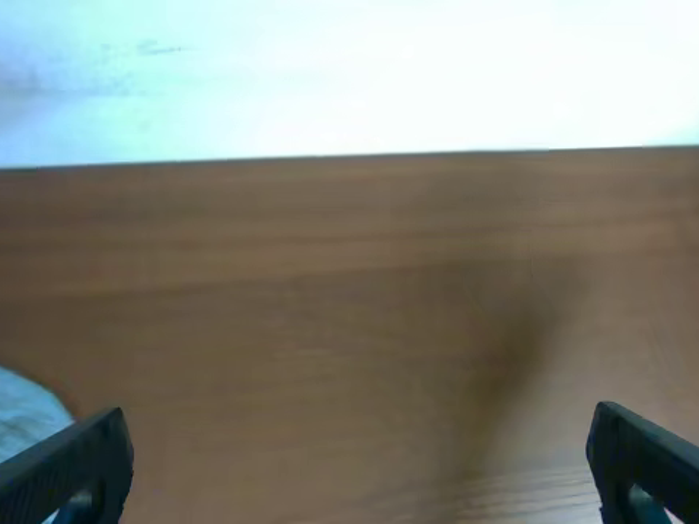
Q1. I'm wondering how far the spot at (185, 329) is from the spot at (605, 50).
[A] 50.0 cm
[B] 22.7 cm
[C] 74.3 cm
[D] 33.7 cm
A1. A

Q2. Tell me how far into the scene the spot at (540, 476) sits, measured from the camera.
[A] 47.6 cm
[B] 98.9 cm
[C] 205.3 cm
[D] 22.9 cm
A2. A

Q3. Give me the direct distance from the spot at (449, 80) to the spot at (587, 79).
[A] 65.0 cm
[B] 25.0 cm
[C] 40.3 cm
[D] 15.5 cm
A3. D

Q4. Give me the direct distance from the spot at (654, 237) to the spot at (241, 379).
[A] 53.4 cm
[B] 108.9 cm
A4. A

Q5. depth from camera for the spot at (587, 79)
[A] 69.1 cm
[B] 49.2 cm
A5. B

Q6. Given the spot at (654, 237) and the spot at (185, 329), return the one farther from the camera.
[A] the spot at (185, 329)
[B] the spot at (654, 237)
A6. B

Q7. distance camera the spot at (449, 80)
[A] 177.5 cm
[B] 73.2 cm
[C] 114.0 cm
[D] 47.0 cm
A7. D

Q8. At what distance from the camera does the spot at (241, 379) appear?
[A] 32.0 cm
[B] 47.4 cm
A8. B

